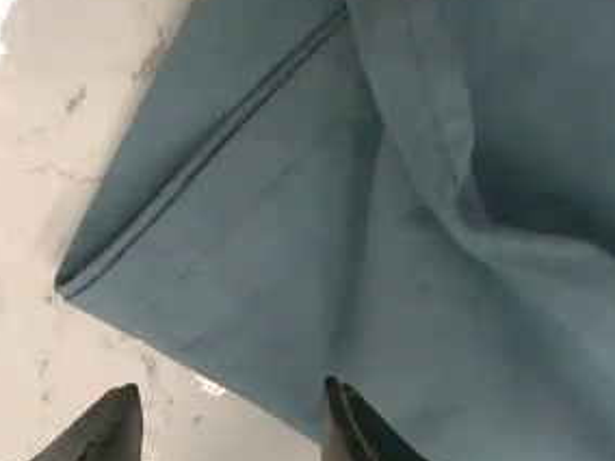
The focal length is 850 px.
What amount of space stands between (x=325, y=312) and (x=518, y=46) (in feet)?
0.277

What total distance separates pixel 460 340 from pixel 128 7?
5.07 inches

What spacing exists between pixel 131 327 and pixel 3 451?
0.062 metres

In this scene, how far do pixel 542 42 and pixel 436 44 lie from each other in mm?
50

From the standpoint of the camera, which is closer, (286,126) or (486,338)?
(286,126)

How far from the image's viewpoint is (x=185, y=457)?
0.255m

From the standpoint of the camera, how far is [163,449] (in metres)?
0.253

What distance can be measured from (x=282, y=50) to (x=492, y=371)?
0.375 ft

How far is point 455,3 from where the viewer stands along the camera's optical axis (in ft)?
0.669

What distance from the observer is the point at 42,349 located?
232 millimetres

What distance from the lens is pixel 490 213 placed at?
0.749ft

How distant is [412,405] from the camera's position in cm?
25.5

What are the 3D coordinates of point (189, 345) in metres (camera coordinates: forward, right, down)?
(0.235, -0.033, 0.032)

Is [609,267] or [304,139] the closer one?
[304,139]

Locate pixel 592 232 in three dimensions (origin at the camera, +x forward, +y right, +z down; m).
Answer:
(0.235, 0.076, 0.001)

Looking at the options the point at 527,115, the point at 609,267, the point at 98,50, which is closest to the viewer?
the point at 98,50

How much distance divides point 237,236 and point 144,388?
5.7cm

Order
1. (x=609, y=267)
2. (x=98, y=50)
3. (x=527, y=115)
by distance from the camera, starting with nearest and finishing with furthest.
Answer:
(x=98, y=50) → (x=527, y=115) → (x=609, y=267)

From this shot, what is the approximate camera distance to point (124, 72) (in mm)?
201

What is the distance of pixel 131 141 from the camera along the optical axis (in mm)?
208

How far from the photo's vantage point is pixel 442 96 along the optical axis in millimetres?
175

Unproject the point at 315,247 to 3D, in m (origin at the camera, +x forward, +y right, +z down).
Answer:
(0.227, 0.002, 0.005)
